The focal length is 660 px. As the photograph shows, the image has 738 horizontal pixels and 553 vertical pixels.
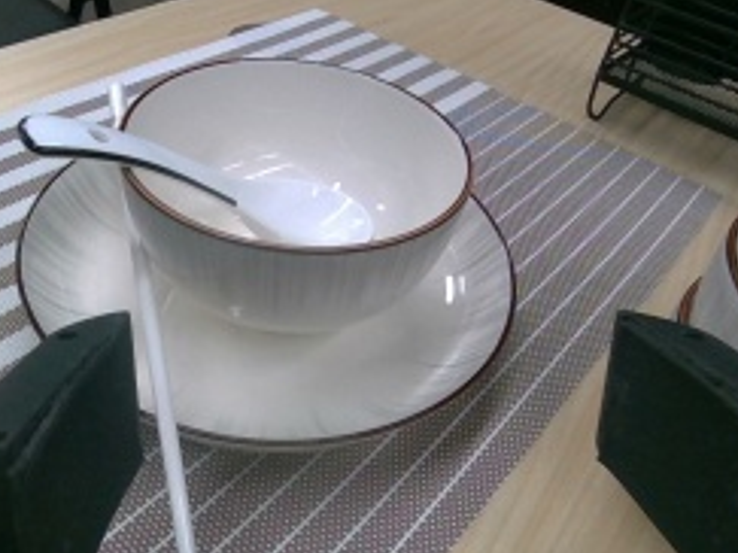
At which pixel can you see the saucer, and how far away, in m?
(420, 372), 0.236 m

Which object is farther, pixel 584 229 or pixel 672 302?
pixel 584 229

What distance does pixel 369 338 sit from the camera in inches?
9.84

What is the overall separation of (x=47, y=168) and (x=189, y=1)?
22.1 centimetres

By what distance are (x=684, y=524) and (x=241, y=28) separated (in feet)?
1.421

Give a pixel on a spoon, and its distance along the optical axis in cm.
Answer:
[153, 159], 19.4 cm

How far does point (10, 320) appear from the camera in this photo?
233mm

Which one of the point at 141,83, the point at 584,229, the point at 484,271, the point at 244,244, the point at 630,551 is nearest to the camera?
the point at 244,244

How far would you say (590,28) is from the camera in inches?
21.66

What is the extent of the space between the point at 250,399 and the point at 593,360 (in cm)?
14.2

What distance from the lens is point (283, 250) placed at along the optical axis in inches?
6.92

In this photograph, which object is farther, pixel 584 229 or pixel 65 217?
pixel 584 229

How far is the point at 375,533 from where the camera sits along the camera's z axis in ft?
0.659

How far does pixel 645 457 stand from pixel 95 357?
0.072 m

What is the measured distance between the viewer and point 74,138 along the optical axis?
17.6 cm

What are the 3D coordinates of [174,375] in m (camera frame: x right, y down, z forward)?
(-0.068, 0.034, 0.223)

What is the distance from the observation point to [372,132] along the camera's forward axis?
0.860 feet

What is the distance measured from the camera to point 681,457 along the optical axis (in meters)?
0.083

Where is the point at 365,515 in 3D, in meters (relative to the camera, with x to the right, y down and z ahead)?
(-0.001, 0.075, 0.205)
